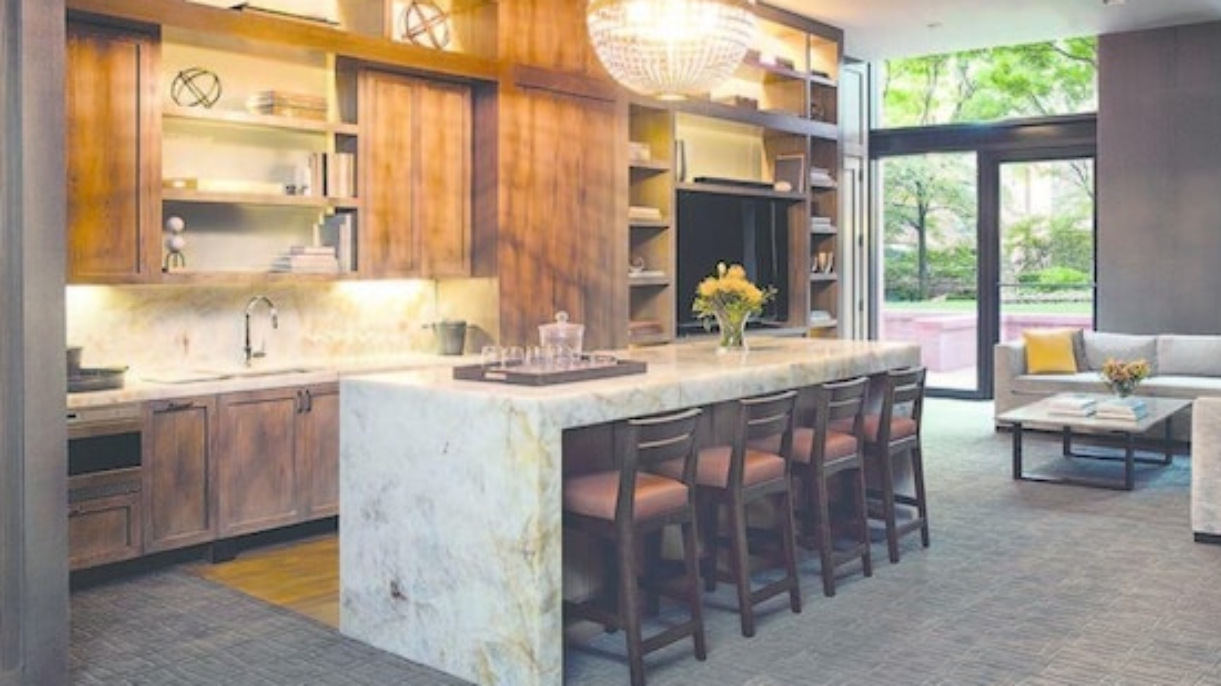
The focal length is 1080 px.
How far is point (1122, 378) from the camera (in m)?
7.008
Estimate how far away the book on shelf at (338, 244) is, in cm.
563.3
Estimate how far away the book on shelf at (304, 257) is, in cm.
542.6
